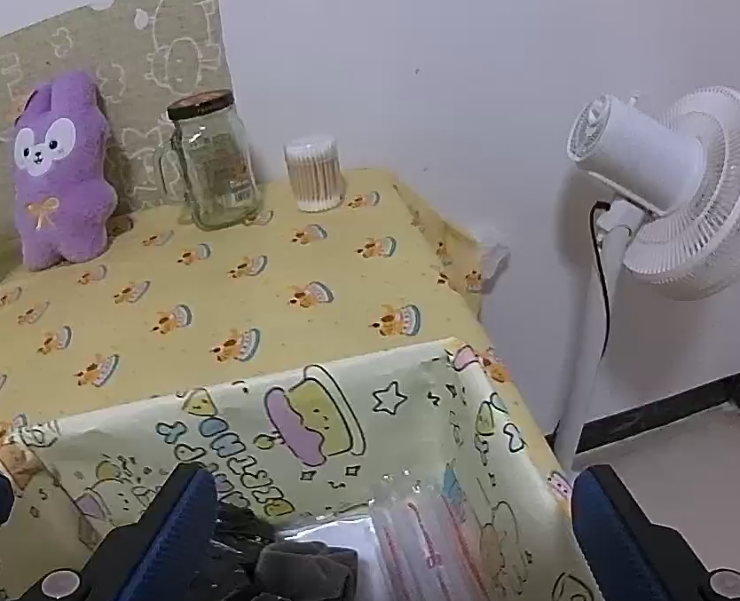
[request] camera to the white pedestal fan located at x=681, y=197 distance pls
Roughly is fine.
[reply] 22 inches
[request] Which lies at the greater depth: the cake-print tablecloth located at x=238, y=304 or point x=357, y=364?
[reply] the cake-print tablecloth located at x=238, y=304
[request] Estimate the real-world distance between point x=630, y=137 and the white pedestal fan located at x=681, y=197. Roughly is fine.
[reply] 4 inches
